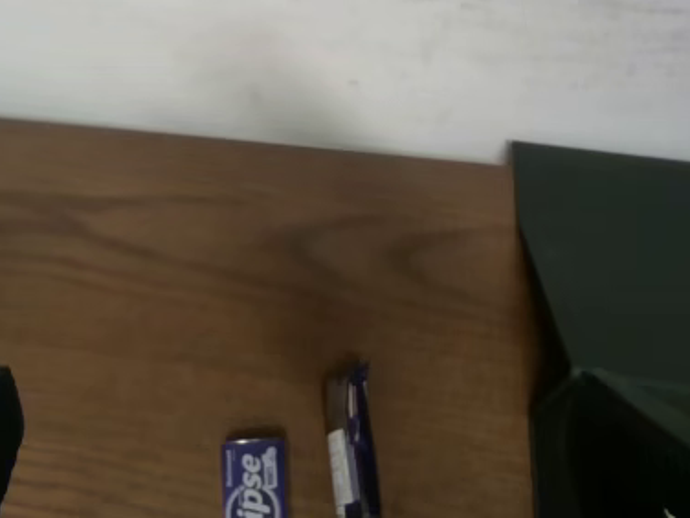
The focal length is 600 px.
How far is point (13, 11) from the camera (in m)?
0.499
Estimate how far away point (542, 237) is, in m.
0.458
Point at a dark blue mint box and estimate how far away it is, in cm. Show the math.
Pixel: (254, 454)
Edges: (222, 477), (285, 477)
Apparent size = 285 - 222 = 63 px
Actual size: about 3.8 cm
Distance from the camera = focal length * actual size / apparent size = 600 * 3.8 / 63 = 36.2 cm
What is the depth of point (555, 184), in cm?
50.5
